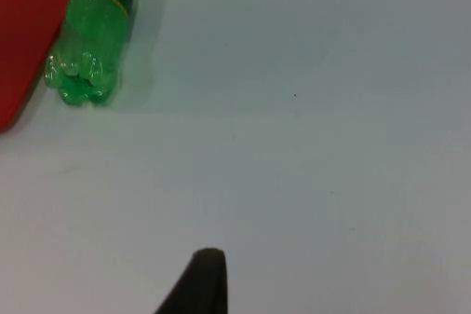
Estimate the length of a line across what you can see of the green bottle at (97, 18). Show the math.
True size ≈ 5.9 cm
Edge pixels: (66, 11), (128, 25)
Size in the image = sqrt((128 - 66)^2 + (25 - 11)^2) = 64 px
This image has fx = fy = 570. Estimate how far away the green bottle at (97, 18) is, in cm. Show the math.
Depth = focal length * true size / size in the image = 570 * 5.9 / 64 = 52.5 cm
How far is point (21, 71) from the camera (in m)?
0.564
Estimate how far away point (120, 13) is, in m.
0.560
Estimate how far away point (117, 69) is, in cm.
54.1
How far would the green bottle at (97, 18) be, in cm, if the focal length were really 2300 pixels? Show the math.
Depth = focal length * true size / size in the image = 2300 * 5.9 / 64 = 212.0 cm
